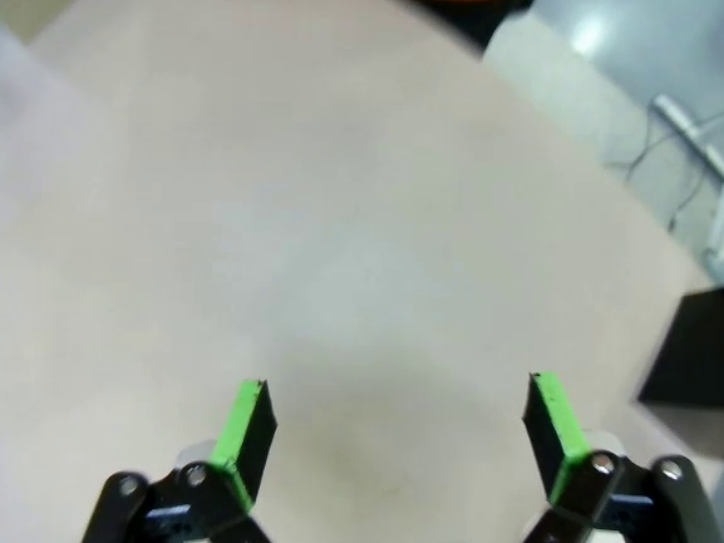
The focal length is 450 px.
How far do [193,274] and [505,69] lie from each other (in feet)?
4.48

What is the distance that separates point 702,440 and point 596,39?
166.4cm

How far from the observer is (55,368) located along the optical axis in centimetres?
27.5

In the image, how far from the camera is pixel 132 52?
316 mm

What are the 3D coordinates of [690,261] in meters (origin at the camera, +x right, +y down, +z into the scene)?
(0.313, -0.010, 0.356)

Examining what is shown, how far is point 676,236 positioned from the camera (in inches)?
52.27

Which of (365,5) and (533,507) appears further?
(365,5)

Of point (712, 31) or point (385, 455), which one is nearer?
point (385, 455)

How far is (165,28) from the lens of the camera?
32.2 cm

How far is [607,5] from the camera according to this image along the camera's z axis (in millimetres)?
1489

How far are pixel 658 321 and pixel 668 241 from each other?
7.6 cm

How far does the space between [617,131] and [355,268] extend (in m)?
1.47

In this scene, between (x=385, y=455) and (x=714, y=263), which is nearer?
(x=385, y=455)

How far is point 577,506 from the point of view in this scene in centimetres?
7.7

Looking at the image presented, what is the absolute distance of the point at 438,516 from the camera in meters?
0.30

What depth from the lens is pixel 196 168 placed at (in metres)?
0.31

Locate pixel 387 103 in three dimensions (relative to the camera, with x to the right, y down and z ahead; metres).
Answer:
(0.019, -0.129, 0.334)

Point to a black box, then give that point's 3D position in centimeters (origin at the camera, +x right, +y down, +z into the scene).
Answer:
[712, 351], at (26.7, 6.1, 27.2)
